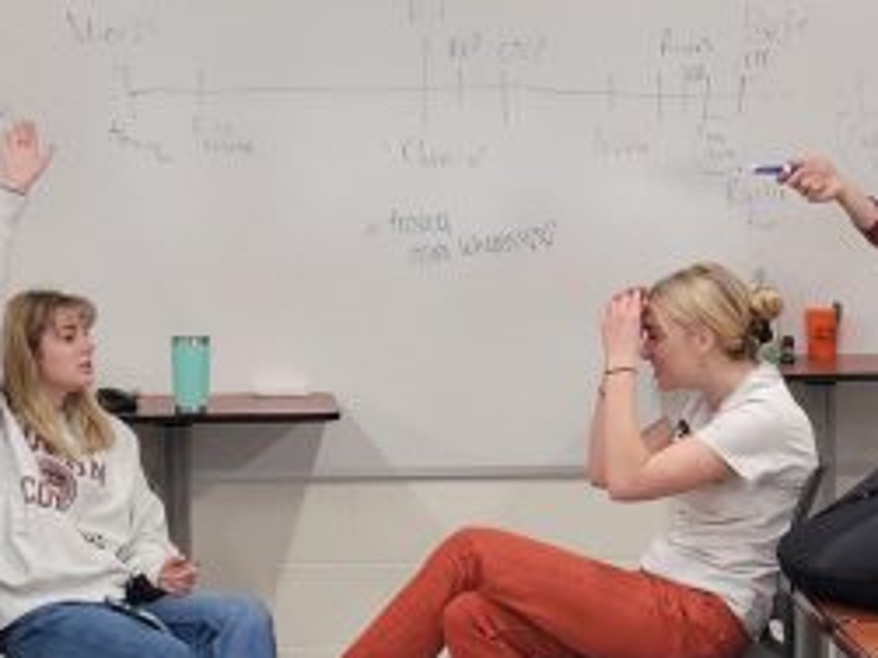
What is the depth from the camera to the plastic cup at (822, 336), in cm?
471.1
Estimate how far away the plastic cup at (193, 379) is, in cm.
441.4
